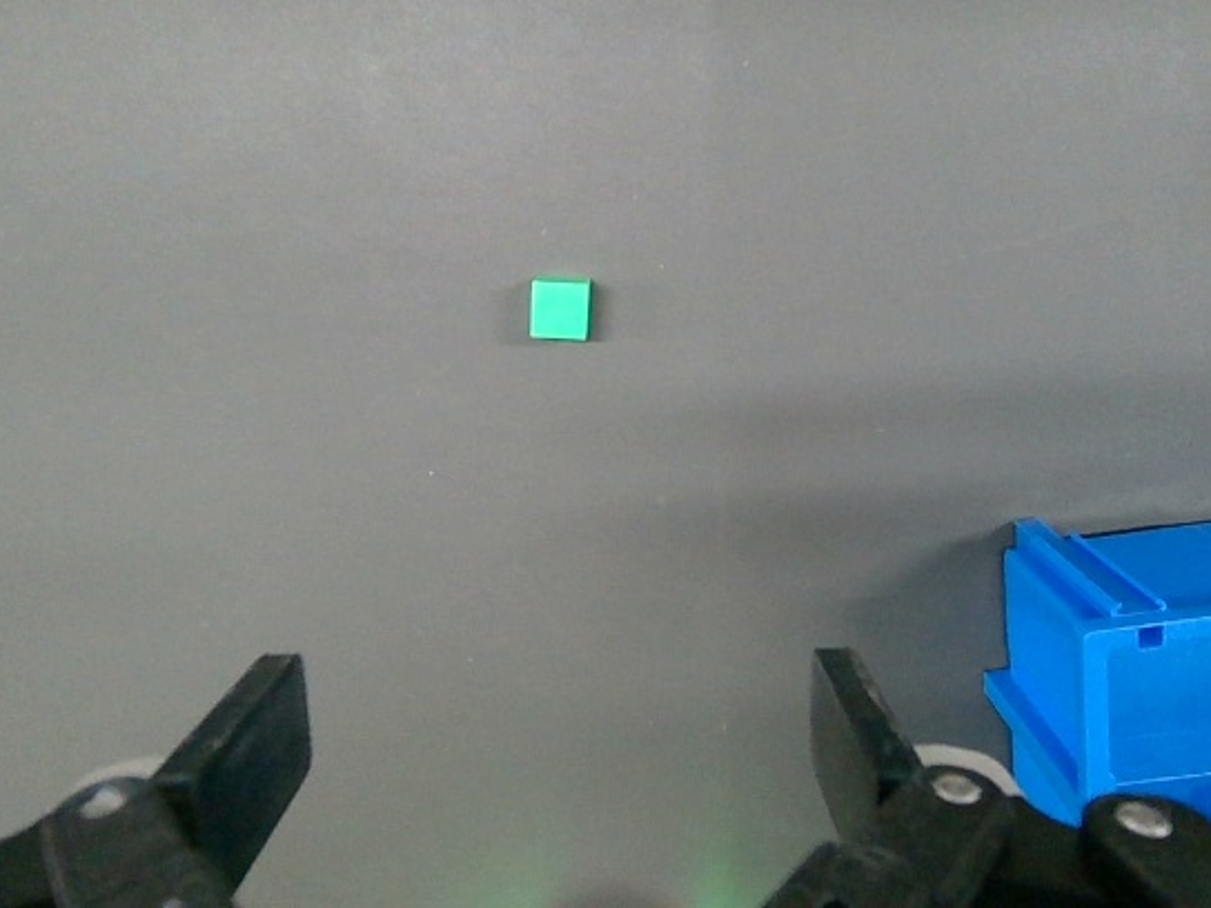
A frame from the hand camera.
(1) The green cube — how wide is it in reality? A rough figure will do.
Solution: Approximately 4 cm.
